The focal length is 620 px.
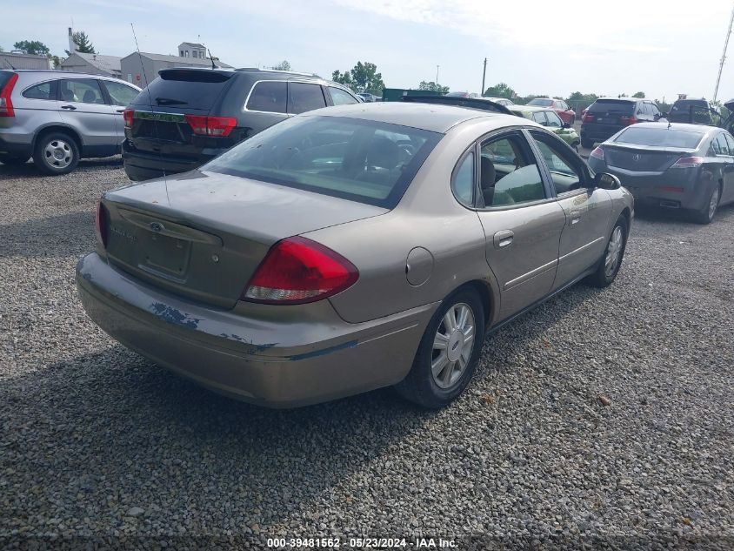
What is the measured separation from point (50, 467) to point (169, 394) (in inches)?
30.1

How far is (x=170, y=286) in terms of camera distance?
282cm

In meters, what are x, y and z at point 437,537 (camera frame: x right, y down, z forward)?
(0.28, 1.05, 2.47)

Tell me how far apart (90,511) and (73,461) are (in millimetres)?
367

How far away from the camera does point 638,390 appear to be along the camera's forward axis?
3.86 metres

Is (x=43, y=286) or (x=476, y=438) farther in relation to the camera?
(x=43, y=286)

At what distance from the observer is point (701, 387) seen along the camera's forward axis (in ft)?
13.0

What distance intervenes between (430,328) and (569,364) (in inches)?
60.2

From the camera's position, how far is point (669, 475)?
3.00 metres

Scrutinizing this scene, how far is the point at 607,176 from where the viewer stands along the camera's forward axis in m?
5.07

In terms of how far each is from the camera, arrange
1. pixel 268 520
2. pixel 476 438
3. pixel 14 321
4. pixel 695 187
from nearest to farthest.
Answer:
pixel 268 520, pixel 476 438, pixel 14 321, pixel 695 187

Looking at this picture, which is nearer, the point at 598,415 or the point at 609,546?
the point at 609,546

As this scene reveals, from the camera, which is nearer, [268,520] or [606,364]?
[268,520]

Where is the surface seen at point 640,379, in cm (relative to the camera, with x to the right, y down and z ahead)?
(177, 68, 401)

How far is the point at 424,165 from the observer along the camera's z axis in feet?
10.7

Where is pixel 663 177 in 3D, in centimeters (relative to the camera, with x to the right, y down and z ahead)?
(437, -145, 910)

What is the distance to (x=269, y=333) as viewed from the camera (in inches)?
99.3

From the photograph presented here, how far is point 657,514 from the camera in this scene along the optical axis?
2.72m

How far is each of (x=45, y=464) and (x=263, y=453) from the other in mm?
938

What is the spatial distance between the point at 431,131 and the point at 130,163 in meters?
4.53

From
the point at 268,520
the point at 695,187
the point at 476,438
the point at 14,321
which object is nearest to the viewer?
the point at 268,520

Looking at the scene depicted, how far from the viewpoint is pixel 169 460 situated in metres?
2.79

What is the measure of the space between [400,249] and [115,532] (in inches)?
64.3
